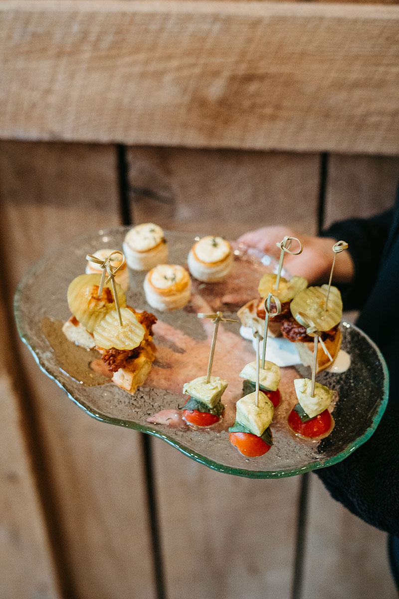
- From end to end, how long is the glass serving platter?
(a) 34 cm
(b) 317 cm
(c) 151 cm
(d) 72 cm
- (a)
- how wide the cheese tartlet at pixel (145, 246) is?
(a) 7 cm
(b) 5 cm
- (b)
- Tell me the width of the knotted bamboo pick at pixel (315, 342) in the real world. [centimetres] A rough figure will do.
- 1 cm
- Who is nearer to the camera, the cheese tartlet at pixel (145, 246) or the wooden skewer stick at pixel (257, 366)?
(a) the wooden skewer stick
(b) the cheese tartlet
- (a)
